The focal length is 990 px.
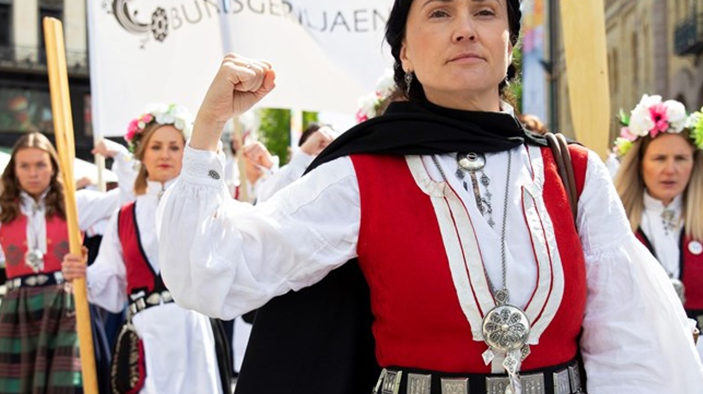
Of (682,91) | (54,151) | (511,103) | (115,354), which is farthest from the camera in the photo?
(682,91)

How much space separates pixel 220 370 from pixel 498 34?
302 centimetres

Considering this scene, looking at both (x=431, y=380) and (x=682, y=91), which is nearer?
(x=431, y=380)

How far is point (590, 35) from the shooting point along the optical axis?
12.6 ft

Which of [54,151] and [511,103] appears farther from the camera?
[54,151]

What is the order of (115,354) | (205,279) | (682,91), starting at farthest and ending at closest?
(682,91)
(115,354)
(205,279)

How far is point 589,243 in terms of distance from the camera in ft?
7.61

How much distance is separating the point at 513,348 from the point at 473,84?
583mm

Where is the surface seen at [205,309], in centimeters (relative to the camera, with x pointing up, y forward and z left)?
(-23, 204, 30)

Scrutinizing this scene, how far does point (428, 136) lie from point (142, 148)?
3191 millimetres

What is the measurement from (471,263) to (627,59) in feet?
134

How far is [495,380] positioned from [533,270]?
0.25 meters

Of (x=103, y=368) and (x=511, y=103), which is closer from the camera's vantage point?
(x=511, y=103)

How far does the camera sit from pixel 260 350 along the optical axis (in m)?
2.28

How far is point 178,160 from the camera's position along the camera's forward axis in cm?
508

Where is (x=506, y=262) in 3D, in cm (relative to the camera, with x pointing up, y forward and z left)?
(-14, 217, -33)

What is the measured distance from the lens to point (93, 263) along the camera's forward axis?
5851mm

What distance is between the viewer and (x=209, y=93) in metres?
2.05

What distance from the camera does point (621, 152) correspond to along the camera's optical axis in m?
5.22

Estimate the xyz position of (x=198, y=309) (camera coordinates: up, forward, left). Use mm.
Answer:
(-235, 2052, 318)

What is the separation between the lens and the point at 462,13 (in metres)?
2.22

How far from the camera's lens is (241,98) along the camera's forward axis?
7.02ft

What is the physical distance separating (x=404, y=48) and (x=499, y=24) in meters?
0.24
